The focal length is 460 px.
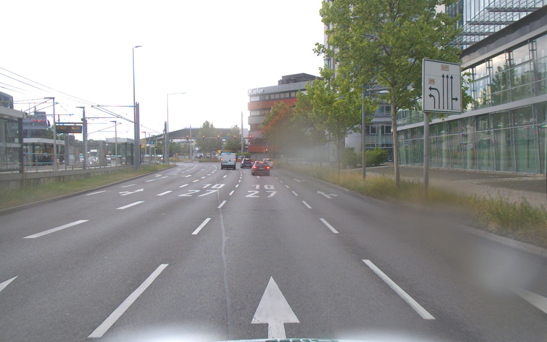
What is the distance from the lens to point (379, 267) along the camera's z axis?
23.2ft

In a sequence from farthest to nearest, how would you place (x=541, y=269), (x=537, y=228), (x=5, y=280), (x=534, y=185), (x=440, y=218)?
1. (x=534, y=185)
2. (x=440, y=218)
3. (x=537, y=228)
4. (x=541, y=269)
5. (x=5, y=280)

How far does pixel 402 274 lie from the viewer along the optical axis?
6.60 metres

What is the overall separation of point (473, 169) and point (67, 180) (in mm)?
28693

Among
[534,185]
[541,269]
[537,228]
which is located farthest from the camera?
[534,185]

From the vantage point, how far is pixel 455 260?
7585 mm

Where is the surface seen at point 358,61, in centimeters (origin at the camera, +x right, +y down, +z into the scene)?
(314, -394, 1787)

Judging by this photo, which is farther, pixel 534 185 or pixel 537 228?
pixel 534 185

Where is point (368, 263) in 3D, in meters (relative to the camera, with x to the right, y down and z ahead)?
(1.45, 1.44, 7.34)

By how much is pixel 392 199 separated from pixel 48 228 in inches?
491

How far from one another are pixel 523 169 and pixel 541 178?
23.5 ft

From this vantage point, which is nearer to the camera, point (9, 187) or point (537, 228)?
point (537, 228)

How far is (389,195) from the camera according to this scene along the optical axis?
18.9m

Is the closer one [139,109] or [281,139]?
[139,109]

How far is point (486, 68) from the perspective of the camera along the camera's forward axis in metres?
31.9

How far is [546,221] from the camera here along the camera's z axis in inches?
349

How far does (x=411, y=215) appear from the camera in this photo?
49.2ft

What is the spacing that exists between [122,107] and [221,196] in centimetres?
3295

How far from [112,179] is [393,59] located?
22.4 metres

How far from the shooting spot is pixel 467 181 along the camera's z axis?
24.3 metres

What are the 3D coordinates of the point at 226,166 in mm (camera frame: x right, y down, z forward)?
(-7095, -267, 63581)

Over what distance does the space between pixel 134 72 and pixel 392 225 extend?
3626 cm

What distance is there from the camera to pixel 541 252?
8056mm
